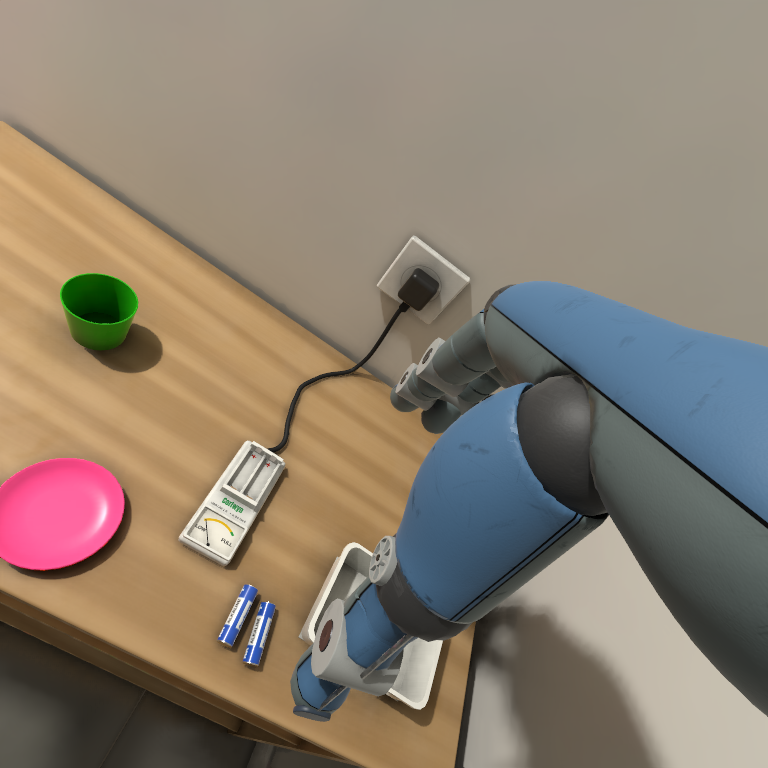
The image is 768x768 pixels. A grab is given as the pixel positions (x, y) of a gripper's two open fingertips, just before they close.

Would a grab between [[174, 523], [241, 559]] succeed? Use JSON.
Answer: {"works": false, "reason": "off_balance"}

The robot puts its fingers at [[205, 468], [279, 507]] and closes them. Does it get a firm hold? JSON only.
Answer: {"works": true}

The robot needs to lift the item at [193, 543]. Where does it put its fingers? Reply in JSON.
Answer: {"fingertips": [[204, 480], [267, 517]]}

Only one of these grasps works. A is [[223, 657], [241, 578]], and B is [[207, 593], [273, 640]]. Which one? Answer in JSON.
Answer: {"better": "A", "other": "blocked"}

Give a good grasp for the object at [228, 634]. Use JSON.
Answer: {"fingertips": [[218, 654], [249, 579]]}

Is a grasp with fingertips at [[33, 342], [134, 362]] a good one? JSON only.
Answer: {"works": false, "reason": "slips"}

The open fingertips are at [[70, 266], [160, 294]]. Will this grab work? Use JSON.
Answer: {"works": false, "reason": "misses"}

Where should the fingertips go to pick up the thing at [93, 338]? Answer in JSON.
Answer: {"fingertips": [[46, 311], [147, 322]]}

